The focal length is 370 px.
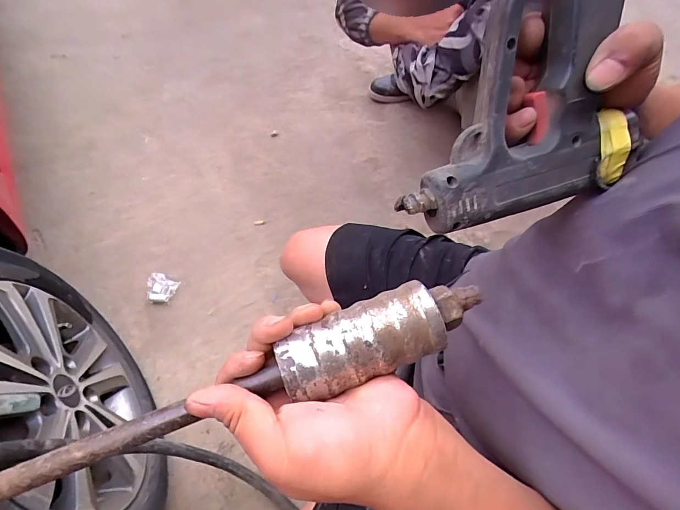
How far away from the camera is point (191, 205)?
3.591 ft

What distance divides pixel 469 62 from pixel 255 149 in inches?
28.54

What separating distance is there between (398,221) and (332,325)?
2.751 feet

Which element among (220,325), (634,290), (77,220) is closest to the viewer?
(634,290)

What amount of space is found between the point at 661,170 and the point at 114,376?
2.982 ft

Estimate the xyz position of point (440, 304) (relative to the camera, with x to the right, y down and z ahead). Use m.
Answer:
(0.064, 0.031, 0.238)

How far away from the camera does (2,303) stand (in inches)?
22.42

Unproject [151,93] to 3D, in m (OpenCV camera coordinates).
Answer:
(-0.667, -0.574, 1.328)

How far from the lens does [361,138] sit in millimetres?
1178

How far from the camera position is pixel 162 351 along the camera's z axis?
0.907 m

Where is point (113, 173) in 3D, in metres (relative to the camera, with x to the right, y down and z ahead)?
(-0.706, -0.254, 1.167)

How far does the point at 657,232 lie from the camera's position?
0.233 meters

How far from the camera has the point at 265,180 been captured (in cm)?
112.1

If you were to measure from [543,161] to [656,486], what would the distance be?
19.6 centimetres

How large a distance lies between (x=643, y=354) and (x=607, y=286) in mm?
54

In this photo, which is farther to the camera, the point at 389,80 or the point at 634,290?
the point at 389,80

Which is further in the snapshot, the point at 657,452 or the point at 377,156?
the point at 377,156

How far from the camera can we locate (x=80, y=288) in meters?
0.987

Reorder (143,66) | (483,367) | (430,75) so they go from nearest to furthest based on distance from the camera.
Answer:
(483,367)
(430,75)
(143,66)

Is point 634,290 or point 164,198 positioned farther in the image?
point 164,198

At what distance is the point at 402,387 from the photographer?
0.227 meters

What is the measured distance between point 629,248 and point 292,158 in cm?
101.5

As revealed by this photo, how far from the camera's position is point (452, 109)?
1.146 meters
